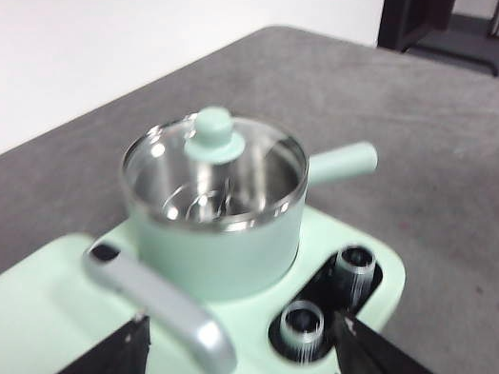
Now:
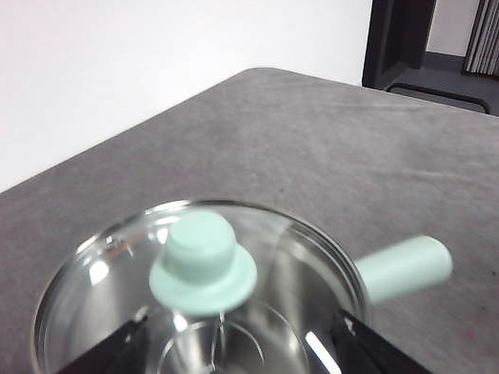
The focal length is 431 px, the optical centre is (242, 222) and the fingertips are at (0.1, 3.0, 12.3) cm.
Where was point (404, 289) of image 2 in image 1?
[344, 176]
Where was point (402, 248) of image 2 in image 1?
[345, 150]
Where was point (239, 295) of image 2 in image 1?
[233, 154]
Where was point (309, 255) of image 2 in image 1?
[281, 146]
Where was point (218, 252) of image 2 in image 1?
[222, 127]
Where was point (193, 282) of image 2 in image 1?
[208, 147]
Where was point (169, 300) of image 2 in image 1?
[194, 156]
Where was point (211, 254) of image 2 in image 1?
[218, 128]
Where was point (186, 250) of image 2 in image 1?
[204, 125]
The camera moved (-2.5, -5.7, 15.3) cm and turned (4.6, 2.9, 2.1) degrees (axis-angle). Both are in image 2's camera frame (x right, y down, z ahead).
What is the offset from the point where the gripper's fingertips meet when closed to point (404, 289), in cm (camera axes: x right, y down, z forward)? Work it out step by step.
Match in image 1: (344, 176)
Lens distortion: small
Corrected for the turn = (344, 176) rotated by (-4.6, -2.9, -2.1) degrees = (320, 208)
Shift in x = 320 − 404 = -84 px
Pixels from centre = 320 − 242 = 78 px
Depth = (focal length × move right − pixels from centre × move ahead) / shift = (431 × (-2.5) − 78 × 15.3) / (-84) = (-1077.5 − 1193.4) / (-84) = -2270.9 / (-84) = 27.0 cm
Right of the camera = (x − centre x) × depth / focal length = (404 − 242) × 27.0 / 431 = 10.1 cm
Down from the camera = (y − centre y) × depth / focal length = (289 − 222) × 27.0 / 431 = 4.2 cm
From the fingertips = (right, down, depth) − fingertips = (10.1, 4.2, 27.0) − (0.1, 3.0, 12.3) = (10.0, 1.2, 14.7) cm
Between the fingers? no
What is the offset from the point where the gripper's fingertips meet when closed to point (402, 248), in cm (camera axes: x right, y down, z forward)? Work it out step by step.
Match in image 1: (345, 150)
Lens distortion: small
Corrected for the turn = (345, 150) rotated by (-4.6, -2.9, -2.1) degrees = (319, 182)
Shift in x = 319 − 402 = -83 px
Pixels from centre = 319 − 242 = 77 px
Depth = (focal length × move right − pixels from centre × move ahead) / shift = (431 × (-2.5) − 77 × 15.3) / (-83) = (-1077.5 − 1178.1) / (-83) = -2255.6 / (-83) = 27.2 cm
Right of the camera = (x − centre x) × depth / focal length = (402 − 242) × 27.2 / 431 = 10.1 cm
Down from the camera = (y − centre y) × depth / focal length = (248 − 222) × 27.2 / 431 = 1.6 cm
From the fingertips = (right, down, depth) − fingertips = (10.1, 1.6, 27.2) − (0.1, 3.0, 12.3) = (10.0, -1.4, 14.9) cm
Between the fingers? no
